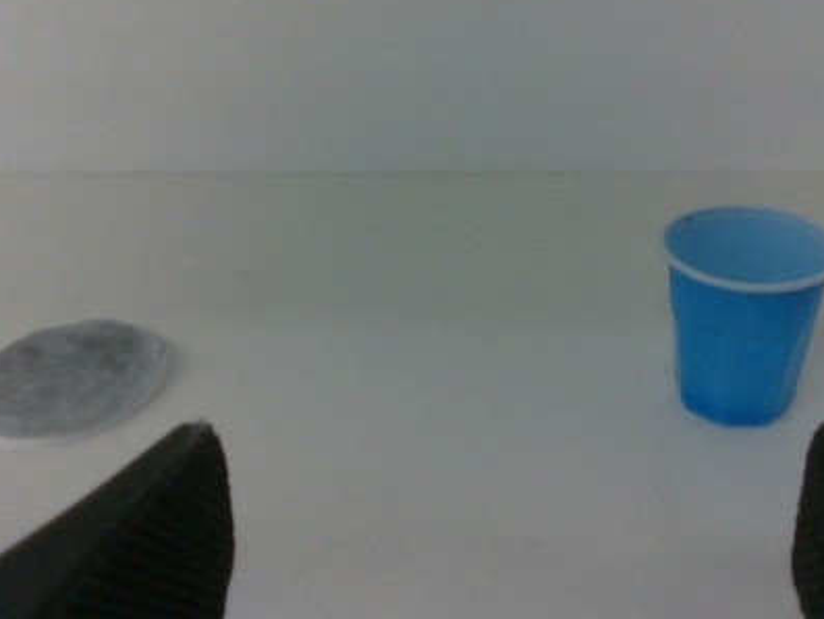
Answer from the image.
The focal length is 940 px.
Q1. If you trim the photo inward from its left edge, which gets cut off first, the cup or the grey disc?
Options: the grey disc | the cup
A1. the grey disc

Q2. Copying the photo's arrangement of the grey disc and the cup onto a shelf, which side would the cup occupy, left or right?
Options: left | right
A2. right

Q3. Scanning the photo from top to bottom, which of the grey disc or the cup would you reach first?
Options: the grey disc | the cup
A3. the cup

